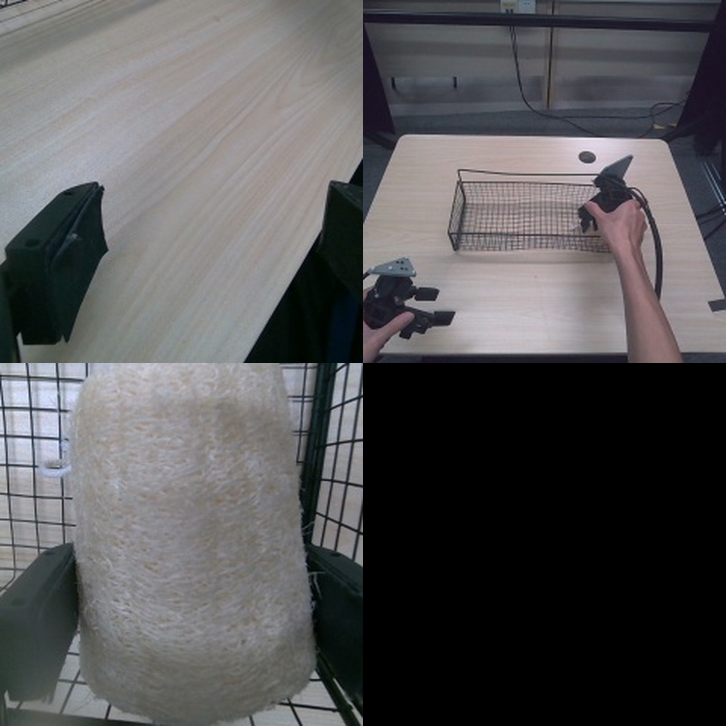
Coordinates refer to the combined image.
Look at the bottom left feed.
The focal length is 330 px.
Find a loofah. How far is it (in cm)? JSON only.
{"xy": [189, 536], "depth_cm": 6.9}
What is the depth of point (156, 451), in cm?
6.8
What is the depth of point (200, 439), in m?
0.068
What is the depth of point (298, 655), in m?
0.077
